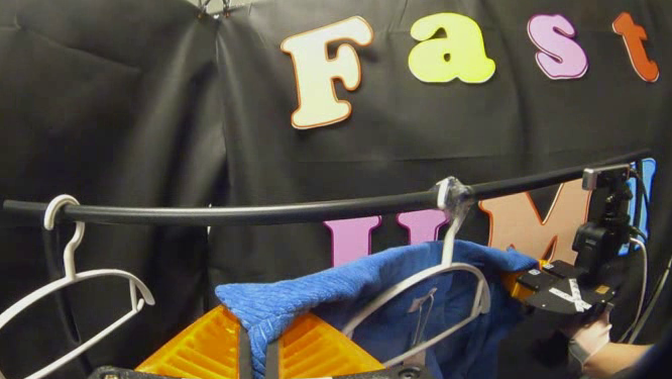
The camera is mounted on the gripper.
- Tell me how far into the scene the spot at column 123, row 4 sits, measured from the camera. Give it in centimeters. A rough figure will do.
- The distance between the camera and the spot at column 123, row 4 comes out to 51 cm.
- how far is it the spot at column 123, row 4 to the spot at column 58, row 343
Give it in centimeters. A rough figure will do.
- Between the spot at column 123, row 4 and the spot at column 58, row 343, the distance is 87 cm.
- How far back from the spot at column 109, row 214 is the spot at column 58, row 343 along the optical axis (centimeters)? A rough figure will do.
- How much farther the spot at column 58, row 343 is than the spot at column 109, row 214 from the camera: 16 cm.
